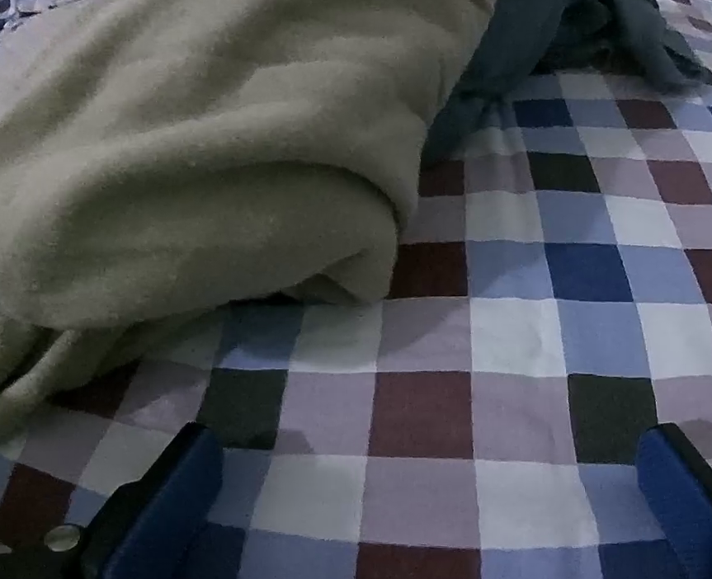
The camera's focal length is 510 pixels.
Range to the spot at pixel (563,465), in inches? about 4.1 inches
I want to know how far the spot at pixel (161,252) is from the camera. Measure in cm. about 10.0 centimeters
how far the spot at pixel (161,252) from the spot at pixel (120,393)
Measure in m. about 0.057 meters
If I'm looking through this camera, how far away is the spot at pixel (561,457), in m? about 0.106 meters
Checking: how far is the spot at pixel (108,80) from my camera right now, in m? about 0.100 meters
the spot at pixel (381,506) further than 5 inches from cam no
